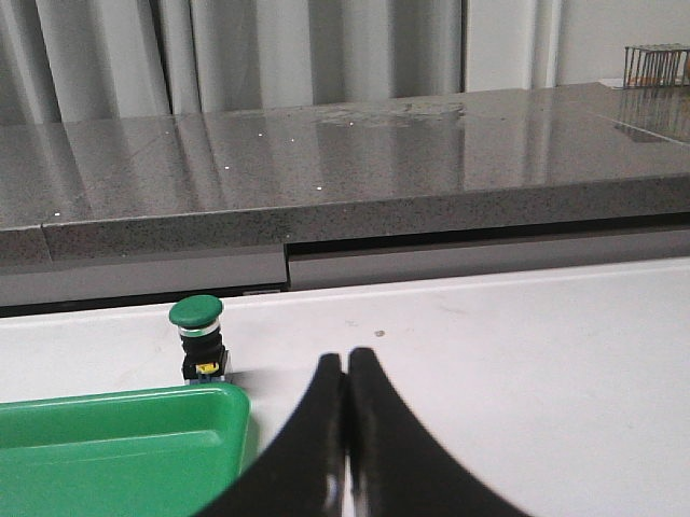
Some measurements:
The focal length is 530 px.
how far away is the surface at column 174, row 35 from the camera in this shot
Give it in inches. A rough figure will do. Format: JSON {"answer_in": 41}
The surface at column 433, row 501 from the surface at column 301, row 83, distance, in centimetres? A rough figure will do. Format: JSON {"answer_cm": 112}
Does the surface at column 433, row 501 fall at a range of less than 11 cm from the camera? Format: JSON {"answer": true}
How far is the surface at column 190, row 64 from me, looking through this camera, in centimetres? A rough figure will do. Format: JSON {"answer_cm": 108}
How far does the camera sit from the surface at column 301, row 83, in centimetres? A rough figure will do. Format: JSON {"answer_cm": 111}
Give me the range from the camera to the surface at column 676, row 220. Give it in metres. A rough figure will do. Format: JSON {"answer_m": 0.57}
